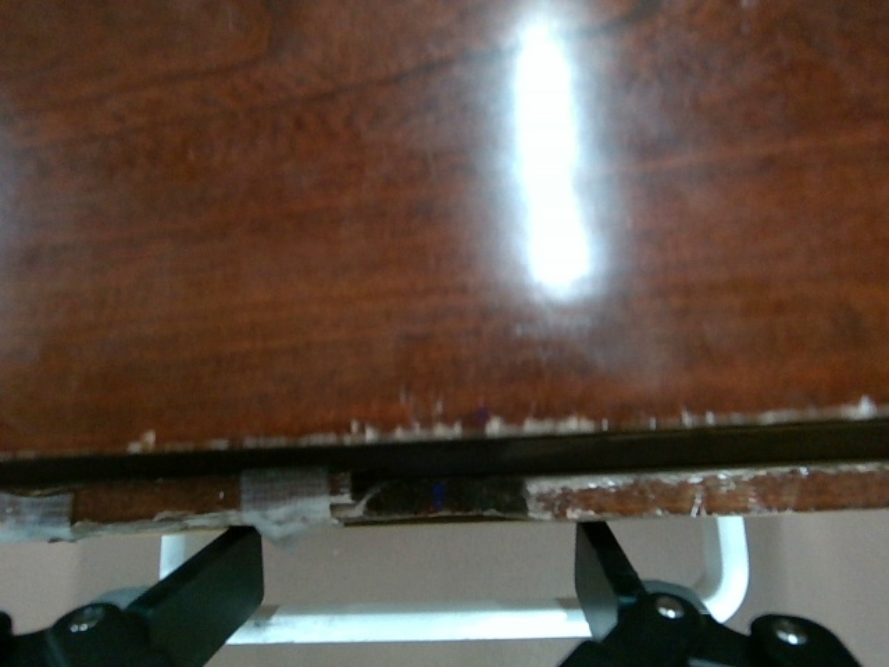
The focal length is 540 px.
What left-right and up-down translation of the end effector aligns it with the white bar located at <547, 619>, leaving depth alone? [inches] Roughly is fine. In its own frame, the gripper should go toward the white bar located at <547, 619> by 2 inches to the right and 2 inches down.
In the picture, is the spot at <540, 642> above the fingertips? No.
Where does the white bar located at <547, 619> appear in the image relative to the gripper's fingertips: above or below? The white bar located at <547, 619> appears below the gripper's fingertips in the image.
